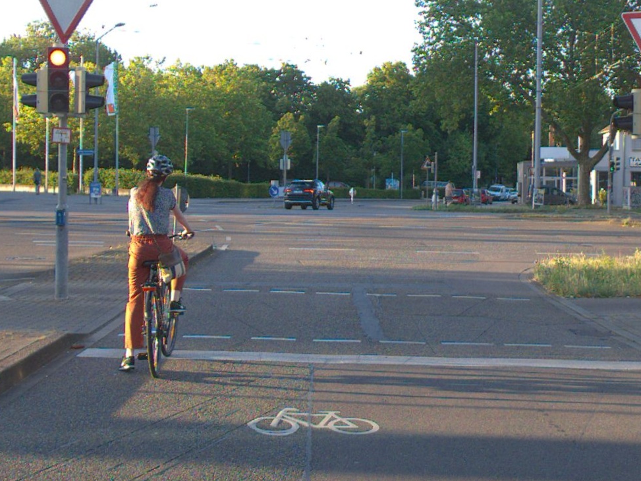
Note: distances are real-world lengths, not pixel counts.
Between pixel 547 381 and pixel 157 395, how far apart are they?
3242mm

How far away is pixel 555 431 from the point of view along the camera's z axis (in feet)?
23.6

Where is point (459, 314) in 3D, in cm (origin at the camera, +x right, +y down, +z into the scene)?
(181, 92, 1380)

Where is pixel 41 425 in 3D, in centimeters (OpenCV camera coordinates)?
(-182, 115, 712)

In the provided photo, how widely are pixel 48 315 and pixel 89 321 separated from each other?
2.69ft

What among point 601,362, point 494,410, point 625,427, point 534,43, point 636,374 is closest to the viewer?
point 625,427

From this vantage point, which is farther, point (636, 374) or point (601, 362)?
point (601, 362)

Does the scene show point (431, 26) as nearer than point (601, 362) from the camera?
No

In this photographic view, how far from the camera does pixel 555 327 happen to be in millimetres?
12952

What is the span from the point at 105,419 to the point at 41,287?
8.74 meters

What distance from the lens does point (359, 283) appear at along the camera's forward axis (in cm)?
1720

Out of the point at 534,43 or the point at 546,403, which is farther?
the point at 534,43

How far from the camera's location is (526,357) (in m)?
10.4

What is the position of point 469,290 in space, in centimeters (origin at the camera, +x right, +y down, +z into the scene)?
(237, 76, 1688)

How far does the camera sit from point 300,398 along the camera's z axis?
8.13 meters

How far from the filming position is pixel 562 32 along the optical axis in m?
66.3

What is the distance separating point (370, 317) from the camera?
13.3m

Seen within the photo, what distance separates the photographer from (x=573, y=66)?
67.7m

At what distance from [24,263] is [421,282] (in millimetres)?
7634

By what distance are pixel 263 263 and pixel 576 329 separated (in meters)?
9.03

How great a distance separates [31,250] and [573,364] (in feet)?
53.0

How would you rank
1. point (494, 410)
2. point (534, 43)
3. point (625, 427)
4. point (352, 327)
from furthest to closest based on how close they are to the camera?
point (534, 43), point (352, 327), point (494, 410), point (625, 427)

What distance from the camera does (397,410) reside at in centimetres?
775
